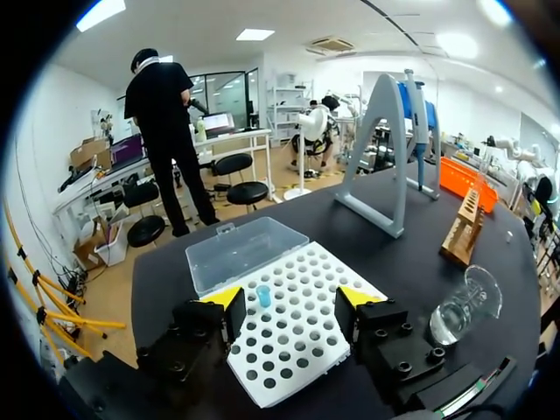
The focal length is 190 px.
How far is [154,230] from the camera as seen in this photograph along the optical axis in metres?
0.95

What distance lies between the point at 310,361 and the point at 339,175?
104.60 inches

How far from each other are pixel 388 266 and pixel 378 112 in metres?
0.24

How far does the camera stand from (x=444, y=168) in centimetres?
47.4

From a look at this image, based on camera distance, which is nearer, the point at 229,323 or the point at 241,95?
the point at 229,323

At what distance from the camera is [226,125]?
1.62 meters

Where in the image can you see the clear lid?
[237, 252]

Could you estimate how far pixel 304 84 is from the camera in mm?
4067

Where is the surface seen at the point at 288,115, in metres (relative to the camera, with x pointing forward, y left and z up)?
(4.180, 0.011, 2.634)

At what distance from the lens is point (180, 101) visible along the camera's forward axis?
2.921 feet

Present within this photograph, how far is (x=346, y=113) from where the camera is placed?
336.3 cm

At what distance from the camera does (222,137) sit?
1.40 m

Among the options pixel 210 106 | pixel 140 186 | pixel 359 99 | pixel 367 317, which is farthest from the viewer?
pixel 210 106

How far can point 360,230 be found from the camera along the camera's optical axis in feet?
1.03

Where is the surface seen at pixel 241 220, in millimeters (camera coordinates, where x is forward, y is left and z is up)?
(341, 88, -3)

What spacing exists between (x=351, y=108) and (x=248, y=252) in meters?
2.97

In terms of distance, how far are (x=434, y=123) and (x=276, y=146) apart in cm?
420.2

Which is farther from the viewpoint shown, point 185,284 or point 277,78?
point 277,78
